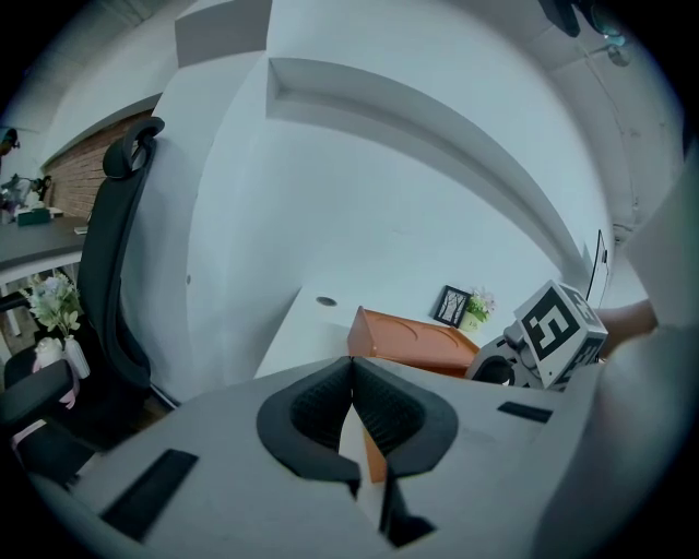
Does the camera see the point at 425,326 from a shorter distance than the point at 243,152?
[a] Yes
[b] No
a
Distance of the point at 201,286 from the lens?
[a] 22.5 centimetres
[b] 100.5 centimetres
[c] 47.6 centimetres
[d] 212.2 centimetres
c
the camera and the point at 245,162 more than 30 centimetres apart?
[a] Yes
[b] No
a
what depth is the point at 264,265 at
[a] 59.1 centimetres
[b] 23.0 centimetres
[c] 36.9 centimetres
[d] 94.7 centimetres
a
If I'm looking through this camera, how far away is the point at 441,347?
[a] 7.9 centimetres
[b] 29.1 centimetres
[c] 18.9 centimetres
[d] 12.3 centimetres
b
